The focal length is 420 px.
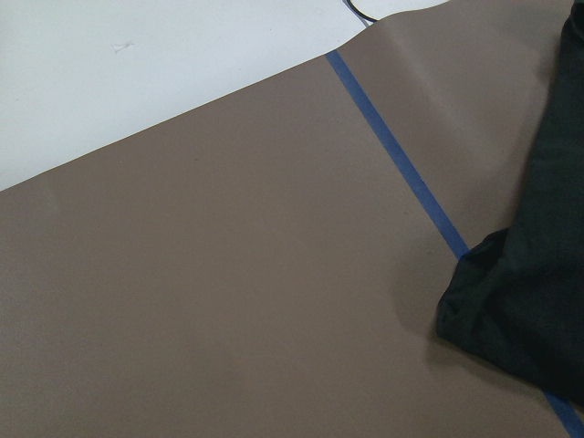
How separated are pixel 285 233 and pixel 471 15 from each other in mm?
235

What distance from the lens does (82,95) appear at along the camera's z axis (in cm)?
45.9

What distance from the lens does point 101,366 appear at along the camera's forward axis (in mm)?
266

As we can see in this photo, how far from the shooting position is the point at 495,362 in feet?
0.818

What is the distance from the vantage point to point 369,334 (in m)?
0.262

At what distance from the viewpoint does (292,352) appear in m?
0.261

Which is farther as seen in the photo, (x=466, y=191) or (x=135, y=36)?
(x=135, y=36)

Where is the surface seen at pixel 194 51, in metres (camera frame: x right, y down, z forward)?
(-0.109, -0.189, 0.472)

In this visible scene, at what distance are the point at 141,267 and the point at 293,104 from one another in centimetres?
16.1

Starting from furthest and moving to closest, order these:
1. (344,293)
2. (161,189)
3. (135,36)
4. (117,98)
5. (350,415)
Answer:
(135,36) > (117,98) > (161,189) > (344,293) > (350,415)

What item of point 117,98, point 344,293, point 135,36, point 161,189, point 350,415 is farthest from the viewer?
point 135,36

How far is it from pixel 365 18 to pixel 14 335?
449 mm

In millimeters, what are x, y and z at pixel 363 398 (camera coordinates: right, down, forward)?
(42, 104, 250)

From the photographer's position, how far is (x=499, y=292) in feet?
0.852

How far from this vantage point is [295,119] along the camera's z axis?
0.317 metres

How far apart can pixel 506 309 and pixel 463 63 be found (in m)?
0.188

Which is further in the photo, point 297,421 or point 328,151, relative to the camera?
point 328,151

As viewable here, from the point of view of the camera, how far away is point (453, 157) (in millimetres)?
299

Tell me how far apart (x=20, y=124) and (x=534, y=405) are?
520 mm

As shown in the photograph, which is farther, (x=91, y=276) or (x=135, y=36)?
(x=135, y=36)

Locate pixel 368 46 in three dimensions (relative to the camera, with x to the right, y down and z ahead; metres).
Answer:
(0.060, -0.137, 0.334)

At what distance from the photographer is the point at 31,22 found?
1.642 ft

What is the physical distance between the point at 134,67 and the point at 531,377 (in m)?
0.464
